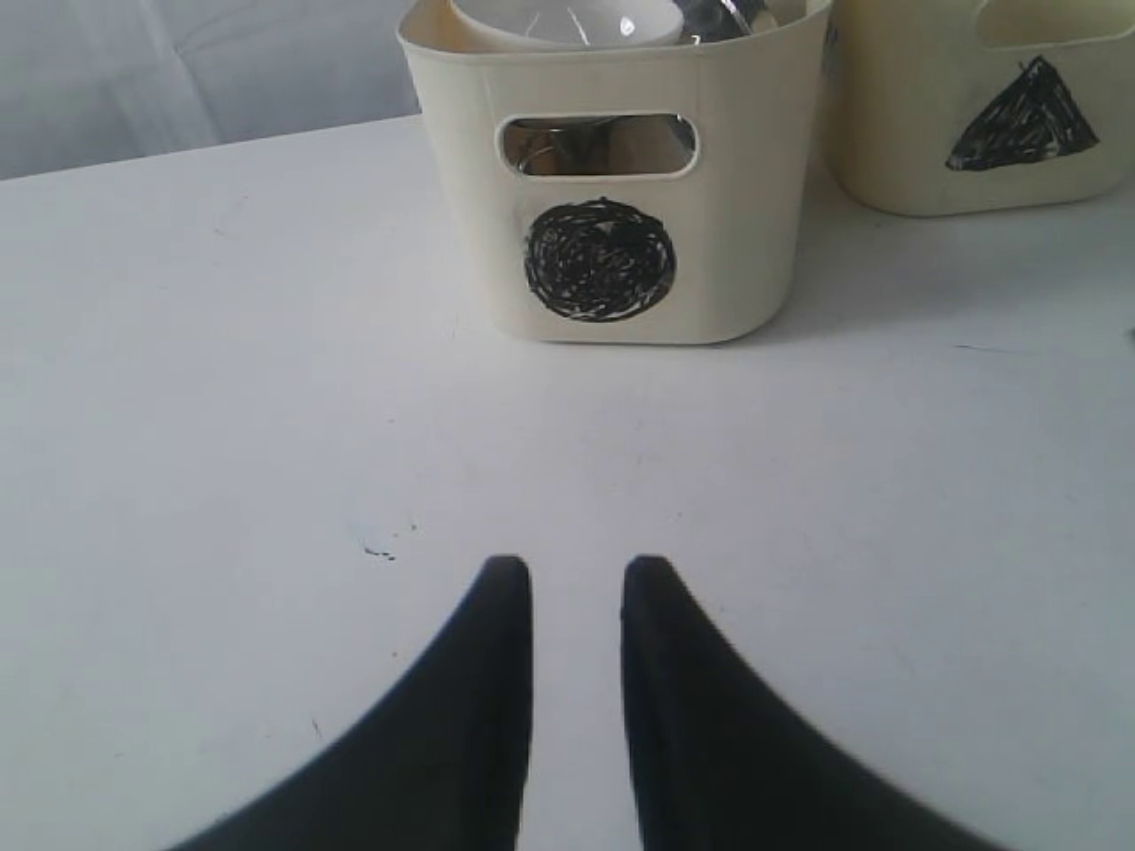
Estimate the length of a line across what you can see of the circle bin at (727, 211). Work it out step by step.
Real size ~ 15.9 cm
Edges: (440, 172), (804, 172)
Apparent size = 804 - 440 = 364 px
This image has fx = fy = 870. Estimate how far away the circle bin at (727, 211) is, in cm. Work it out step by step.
Depth = focal length * real size / apparent size = 870 * 15.9 / 364 = 38.0 cm
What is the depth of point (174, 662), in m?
0.321
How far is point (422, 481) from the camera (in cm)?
38.3
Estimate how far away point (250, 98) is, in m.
0.742
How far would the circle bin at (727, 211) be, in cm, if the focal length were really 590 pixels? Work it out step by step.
Depth = focal length * real size / apparent size = 590 * 15.9 / 364 = 25.8 cm
